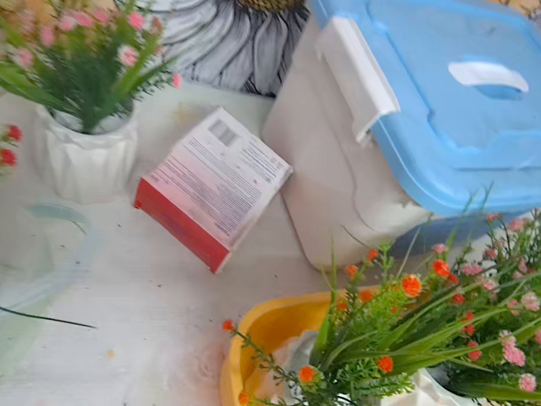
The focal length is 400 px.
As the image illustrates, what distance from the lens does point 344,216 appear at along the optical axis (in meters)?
0.371

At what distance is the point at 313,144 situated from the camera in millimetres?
404

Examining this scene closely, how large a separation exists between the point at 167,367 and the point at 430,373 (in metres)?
0.203

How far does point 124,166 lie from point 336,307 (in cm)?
21.8

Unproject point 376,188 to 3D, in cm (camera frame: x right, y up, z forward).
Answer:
(8.2, 0.9, 33.2)

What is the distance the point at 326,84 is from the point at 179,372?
267 mm

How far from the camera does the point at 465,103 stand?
0.364 m

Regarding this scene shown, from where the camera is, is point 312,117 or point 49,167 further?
point 312,117

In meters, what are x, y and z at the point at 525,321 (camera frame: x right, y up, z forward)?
(0.171, -0.076, 0.282)

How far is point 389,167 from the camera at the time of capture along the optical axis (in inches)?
12.42

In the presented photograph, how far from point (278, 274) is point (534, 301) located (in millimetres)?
215

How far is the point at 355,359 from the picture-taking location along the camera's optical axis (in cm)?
23.6

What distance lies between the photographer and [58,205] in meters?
0.345

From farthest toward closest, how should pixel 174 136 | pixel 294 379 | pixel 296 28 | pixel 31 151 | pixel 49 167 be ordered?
pixel 296 28 → pixel 174 136 → pixel 31 151 → pixel 49 167 → pixel 294 379

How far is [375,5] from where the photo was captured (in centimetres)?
38.4

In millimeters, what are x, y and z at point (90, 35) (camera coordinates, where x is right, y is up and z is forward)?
(-116, 100, 260)

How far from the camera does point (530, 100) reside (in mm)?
423

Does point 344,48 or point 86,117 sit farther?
point 344,48

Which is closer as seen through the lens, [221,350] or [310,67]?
[221,350]

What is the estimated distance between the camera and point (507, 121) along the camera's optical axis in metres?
0.381

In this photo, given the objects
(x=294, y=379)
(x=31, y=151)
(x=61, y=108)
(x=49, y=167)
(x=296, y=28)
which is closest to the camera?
(x=294, y=379)

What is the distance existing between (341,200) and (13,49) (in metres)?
0.271

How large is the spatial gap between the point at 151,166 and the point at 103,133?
0.084m
